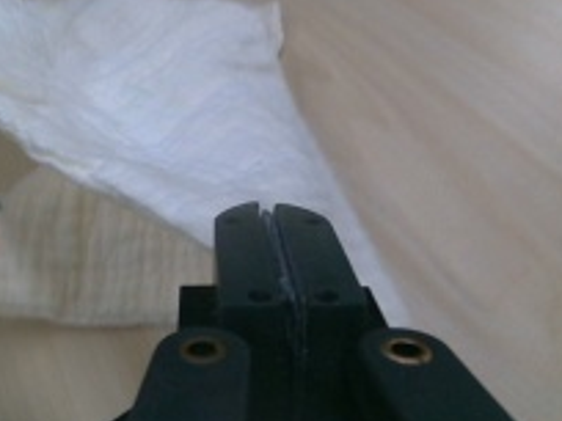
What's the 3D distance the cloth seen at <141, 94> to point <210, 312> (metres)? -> 0.184 metres
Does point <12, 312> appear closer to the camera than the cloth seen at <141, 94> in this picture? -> yes
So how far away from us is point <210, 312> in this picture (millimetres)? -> 86 millimetres
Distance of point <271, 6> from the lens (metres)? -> 0.305 metres
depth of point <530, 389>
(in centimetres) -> 17.4 centimetres
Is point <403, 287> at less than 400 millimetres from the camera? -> yes
